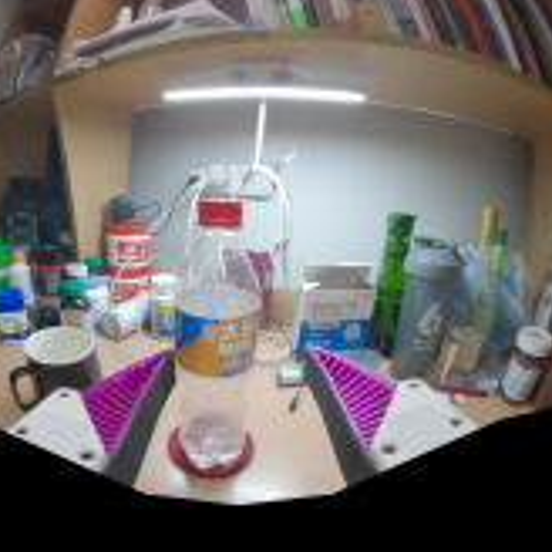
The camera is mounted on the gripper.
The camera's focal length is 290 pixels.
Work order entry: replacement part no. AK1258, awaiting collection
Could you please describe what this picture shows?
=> A gripper with purple-ridged fingers faces a clear plastic bottle with a red cap, with many bottles, containers and a mug around it beneath a lit shelf.
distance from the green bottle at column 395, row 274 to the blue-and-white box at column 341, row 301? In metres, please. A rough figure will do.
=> Around 0.11 m, point to point.
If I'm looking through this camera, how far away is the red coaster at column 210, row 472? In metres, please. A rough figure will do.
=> Estimated at 0.23 m.
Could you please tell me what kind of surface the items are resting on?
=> A cluttered wooden desk
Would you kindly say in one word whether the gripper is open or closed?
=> Open
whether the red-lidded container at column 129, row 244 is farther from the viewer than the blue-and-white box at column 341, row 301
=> yes
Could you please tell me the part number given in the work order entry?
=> The part number is AK1258.
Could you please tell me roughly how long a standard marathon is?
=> A standard marathon is about 42.2 kilometres long.
